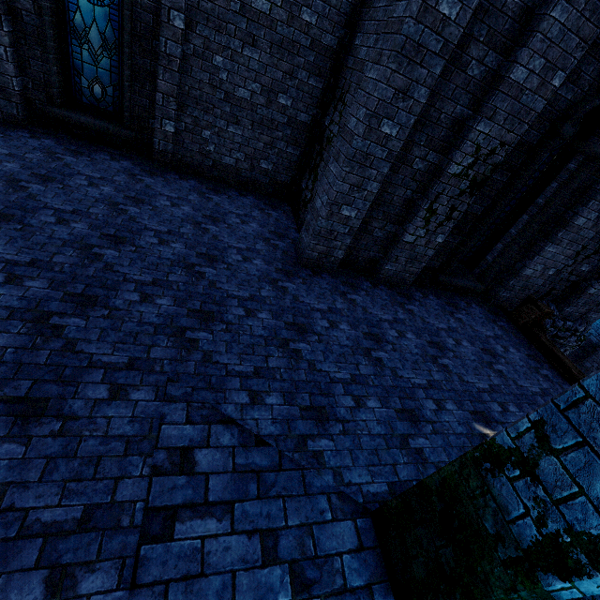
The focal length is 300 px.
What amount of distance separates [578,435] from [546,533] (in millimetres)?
626

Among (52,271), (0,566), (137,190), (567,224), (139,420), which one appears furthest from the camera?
(567,224)

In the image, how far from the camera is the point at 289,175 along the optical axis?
328 inches

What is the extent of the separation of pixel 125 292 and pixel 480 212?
707 centimetres

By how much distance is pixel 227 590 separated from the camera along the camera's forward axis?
239 cm

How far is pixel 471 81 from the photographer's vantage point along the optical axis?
4820 millimetres

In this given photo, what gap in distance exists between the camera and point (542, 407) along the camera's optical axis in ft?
6.15

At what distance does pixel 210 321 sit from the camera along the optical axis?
173 inches

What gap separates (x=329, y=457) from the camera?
11.5 feet

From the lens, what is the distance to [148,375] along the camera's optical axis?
136 inches

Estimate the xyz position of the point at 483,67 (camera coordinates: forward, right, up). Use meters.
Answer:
(4.73, 2.89, 3.66)

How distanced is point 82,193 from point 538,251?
10.1 m

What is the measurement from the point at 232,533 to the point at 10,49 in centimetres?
909

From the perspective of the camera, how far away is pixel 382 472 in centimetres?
358

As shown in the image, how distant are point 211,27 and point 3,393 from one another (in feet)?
23.8

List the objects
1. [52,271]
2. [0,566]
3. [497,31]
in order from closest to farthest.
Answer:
1. [0,566]
2. [52,271]
3. [497,31]

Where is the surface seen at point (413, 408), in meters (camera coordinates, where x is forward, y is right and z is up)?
(4.54, 1.72, -1.64)

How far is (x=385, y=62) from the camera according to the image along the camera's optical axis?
434 cm

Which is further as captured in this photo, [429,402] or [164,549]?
[429,402]

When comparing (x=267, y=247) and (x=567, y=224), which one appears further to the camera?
(x=567, y=224)

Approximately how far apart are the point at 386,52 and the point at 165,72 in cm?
474

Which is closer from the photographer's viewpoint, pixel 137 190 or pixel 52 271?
pixel 52 271

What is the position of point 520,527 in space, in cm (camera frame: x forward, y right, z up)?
(188, 139, -143)
